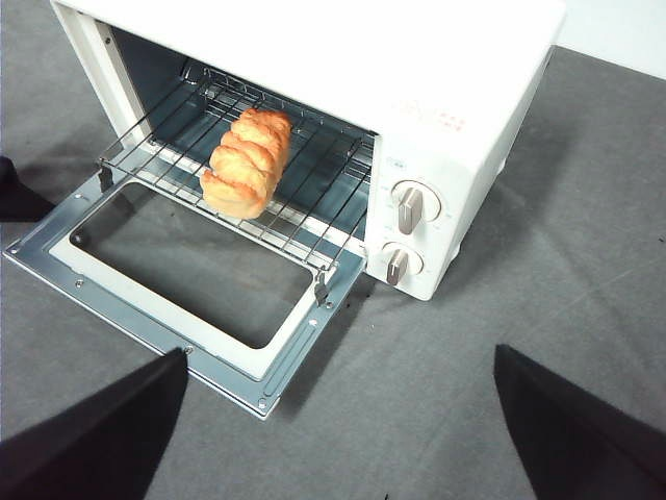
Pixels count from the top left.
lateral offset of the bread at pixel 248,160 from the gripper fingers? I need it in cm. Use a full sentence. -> The lateral shift required before the jaws line up with the bread at pixel 248,160 is 7.7 centimeters to the left.
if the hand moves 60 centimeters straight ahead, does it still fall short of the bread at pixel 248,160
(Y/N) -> N
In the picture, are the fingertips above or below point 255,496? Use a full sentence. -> In the picture, the fingertips are above point 255,496.
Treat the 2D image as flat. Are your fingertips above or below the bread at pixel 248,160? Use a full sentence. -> In the 2D image, the fingertips are below the bread at pixel 248,160.
